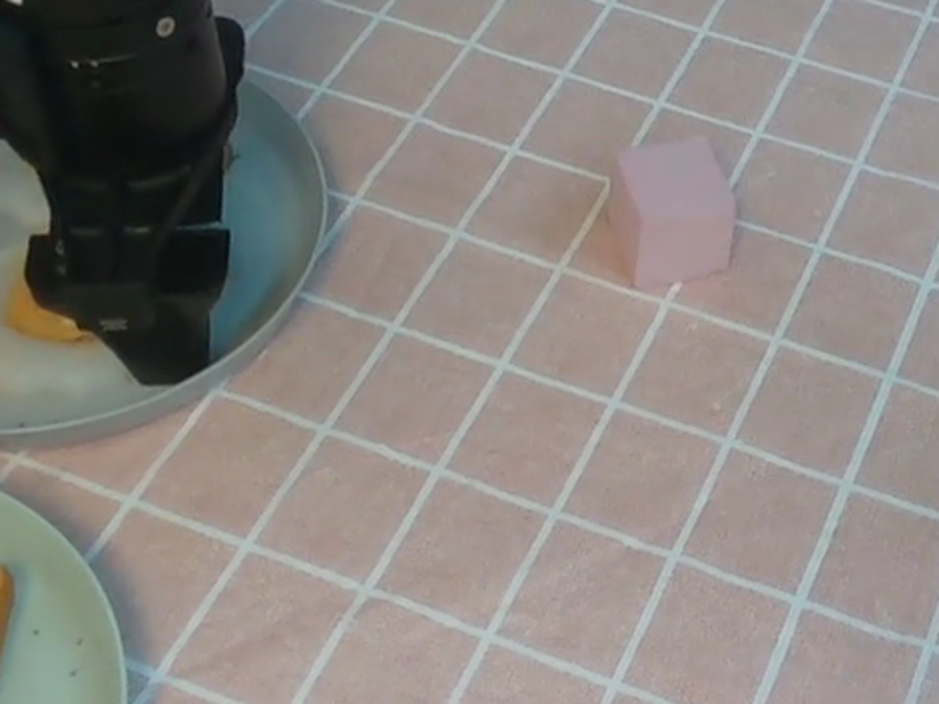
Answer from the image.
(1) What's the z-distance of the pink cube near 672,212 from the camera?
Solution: ~24.7 in.
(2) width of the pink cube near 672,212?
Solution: ~1.7 in.
